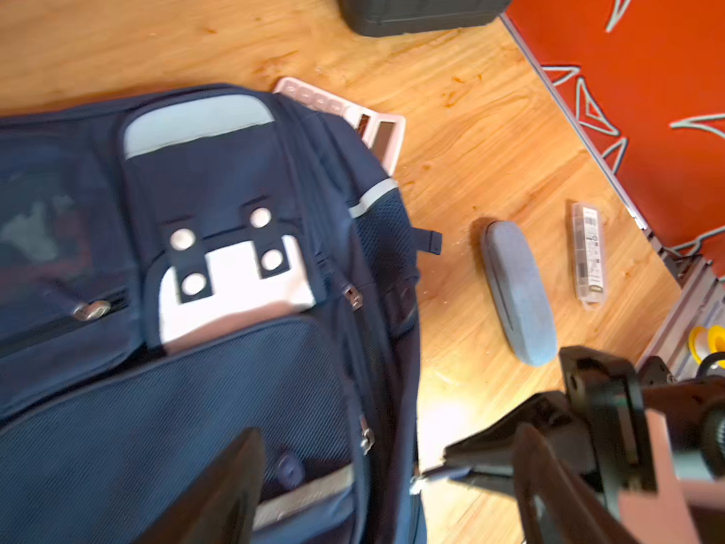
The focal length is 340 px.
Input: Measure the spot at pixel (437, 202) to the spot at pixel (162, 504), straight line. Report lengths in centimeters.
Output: It comes to 35.4 cm.
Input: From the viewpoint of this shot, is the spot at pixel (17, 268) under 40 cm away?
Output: Yep
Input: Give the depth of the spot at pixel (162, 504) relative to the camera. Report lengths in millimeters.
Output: Estimated at 234 mm.
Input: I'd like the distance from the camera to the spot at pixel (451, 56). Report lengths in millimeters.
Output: Roughly 447 mm.
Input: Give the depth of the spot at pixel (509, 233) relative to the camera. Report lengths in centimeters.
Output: About 39.0 cm from the camera.
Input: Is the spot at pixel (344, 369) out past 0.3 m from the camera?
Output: Nope
